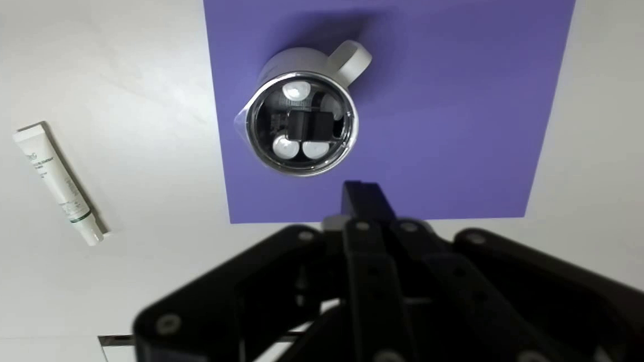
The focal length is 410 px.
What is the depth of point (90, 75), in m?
0.401
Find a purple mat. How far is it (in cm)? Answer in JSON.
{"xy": [460, 88], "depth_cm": 40.4}
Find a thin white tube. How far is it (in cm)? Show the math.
Pixel: (58, 181)
Edges: (25, 129), (100, 241)
Span in pixels = sqrt((100 - 25)^2 + (241 - 129)^2) = 135 px
Actual span: about 14.5 cm
Distance from the camera = focal length * actual span / span in pixels = 410 * 14.5 / 135 = 44.0 cm
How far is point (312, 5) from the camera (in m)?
0.371
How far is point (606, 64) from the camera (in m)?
0.390
